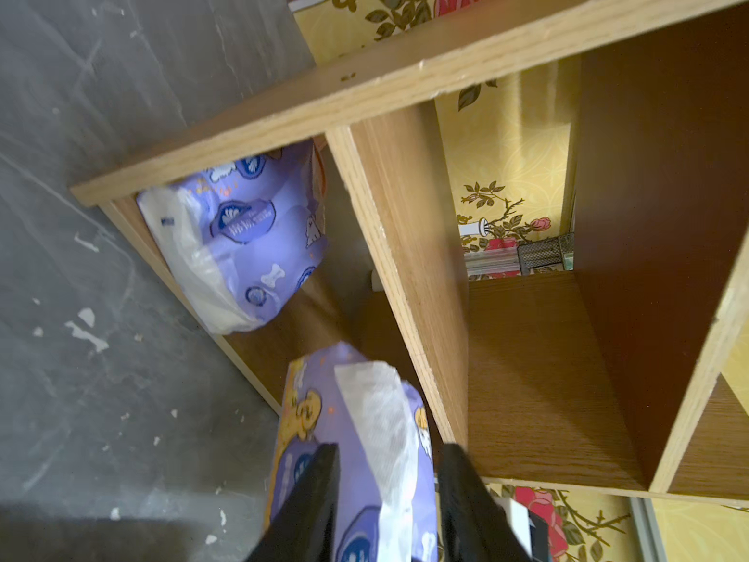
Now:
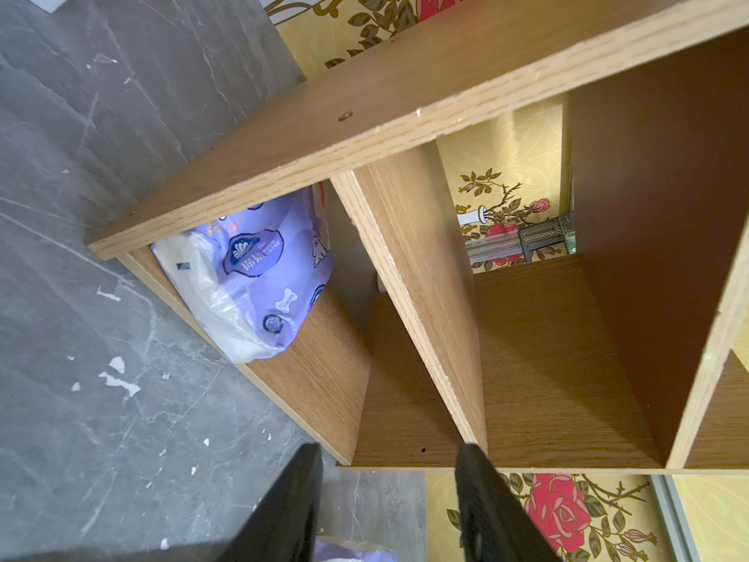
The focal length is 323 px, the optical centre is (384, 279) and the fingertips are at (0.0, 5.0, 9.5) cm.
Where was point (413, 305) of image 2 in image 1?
[401, 285]
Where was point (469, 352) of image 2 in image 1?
[456, 352]
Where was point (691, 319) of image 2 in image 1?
[686, 328]
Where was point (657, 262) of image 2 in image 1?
[655, 271]
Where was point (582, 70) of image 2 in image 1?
[594, 31]
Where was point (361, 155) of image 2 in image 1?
[358, 108]
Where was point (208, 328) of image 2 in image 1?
[186, 290]
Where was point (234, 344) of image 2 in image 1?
[213, 312]
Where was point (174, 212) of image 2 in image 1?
[161, 158]
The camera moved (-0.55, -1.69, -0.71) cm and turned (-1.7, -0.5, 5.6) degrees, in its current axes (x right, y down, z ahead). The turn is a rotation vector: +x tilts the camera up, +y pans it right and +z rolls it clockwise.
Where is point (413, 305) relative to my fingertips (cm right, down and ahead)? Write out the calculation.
Match in image 1: (401, 285)
Lens distortion: small
Without the rotation = (401, 285) rotated by (1.7, 0.5, -5.6) degrees = (404, 274)
Shift in y = 274 - 305 = -31 px
Pixels from centre = 274 - 279 = -5 px
Depth = (focal length × move down - pixels from centre × move ahead) / shift = (323 × (-1.69) - (-5) × (-0.71)) / (-31) = (-545.87 - 3.55) / (-31) = -549.42 / (-31) = 17.7 cm
Right of the camera = (x - centre x) × depth / focal length = (413 - 384) × 17.7 / 323 = 1.6 cm
Down from the camera = (y - centre y) × depth / focal length = (305 - 279) × 17.7 / 323 = 1.4 cm
Offset = (right, down, depth) - fingertips = (1.6, 1.4, 17.7) - (0.0, 5.0, 9.5) = (1.6, -3.6, 8.2) cm
Between the fingers? no
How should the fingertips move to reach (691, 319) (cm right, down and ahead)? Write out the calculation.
Match in image 1: (686, 328)
Lens distortion: small
Without the rotation = (686, 328) rotated by (1.7, 0.5, -5.6) degrees = (693, 289)
Shift in y = 289 - 319 = -30 px
Pixels from centre = 289 - 279 = 10 px
Depth = (focal length × move down - pixels from centre × move ahead) / shift = (323 × (-1.69) - 10 × (-0.71)) / (-30) = (-545.87 - (-7.1)) / (-30) = -538.77 / (-30) = 18.0 cm
Right of the camera ≈ 17.2 cm
Down from the camera ≈ 2.1 cm
Offset = (right, down, depth) - fingertips = (17.2, 2.1, 18.0) - (0.0, 5.0, 9.5) = (17.2, -2.9, 8.5) cm
Between the fingers? no
